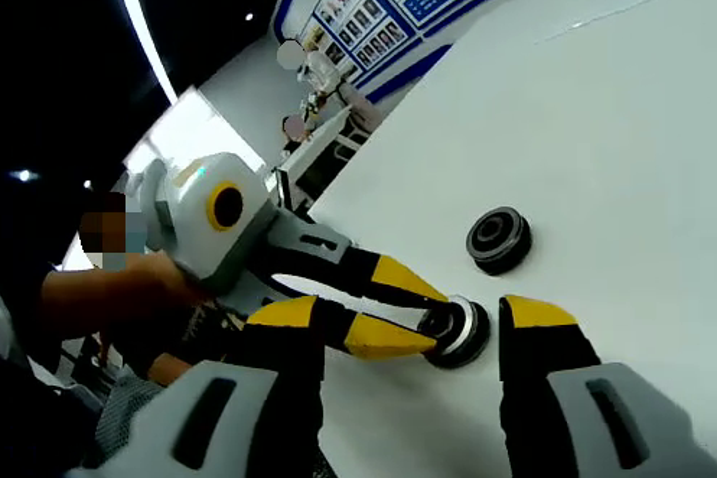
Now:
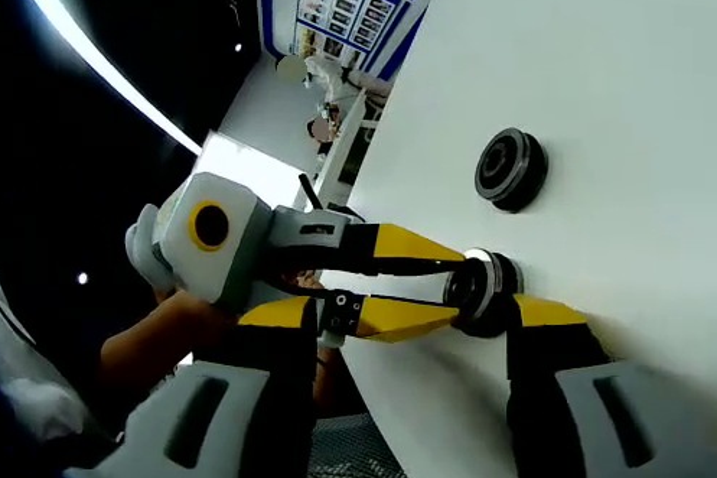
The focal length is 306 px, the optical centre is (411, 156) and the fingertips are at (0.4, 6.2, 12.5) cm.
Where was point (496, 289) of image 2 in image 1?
[470, 332]
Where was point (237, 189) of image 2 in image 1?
[254, 180]
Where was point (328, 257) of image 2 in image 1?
[321, 269]
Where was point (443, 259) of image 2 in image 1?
[431, 297]
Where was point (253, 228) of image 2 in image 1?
[258, 221]
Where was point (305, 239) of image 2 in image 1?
[304, 246]
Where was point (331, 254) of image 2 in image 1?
[326, 267]
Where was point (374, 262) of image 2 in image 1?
[368, 285]
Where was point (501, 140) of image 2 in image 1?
[499, 215]
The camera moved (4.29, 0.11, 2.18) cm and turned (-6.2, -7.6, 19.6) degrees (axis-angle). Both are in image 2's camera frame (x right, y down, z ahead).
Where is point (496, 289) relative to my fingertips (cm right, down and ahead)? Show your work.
In image 1: (470, 332)
Lens distortion: too large to triangulate
Depth ≈ 12.0 cm
Right of the camera ≈ 3.7 cm
Down from the camera ≈ 5.7 cm
Offset = (right, down, depth) - fingertips = (3.7, 5.7, 12.0) - (0.4, 6.2, 12.5) = (3.3, -0.5, -0.5) cm
Is that point where the fingertips would close? maybe
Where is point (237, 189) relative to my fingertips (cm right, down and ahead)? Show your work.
In image 1: (254, 180)
Lens distortion: too large to triangulate
Depth ≈ 14.5 cm
Right of the camera ≈ -9.4 cm
Down from the camera ≈ 1.8 cm
Offset = (right, down, depth) - fingertips = (-9.4, 1.8, 14.5) - (0.4, 6.2, 12.5) = (-9.8, -4.4, 2.0) cm
Is that point where the fingertips would close? no
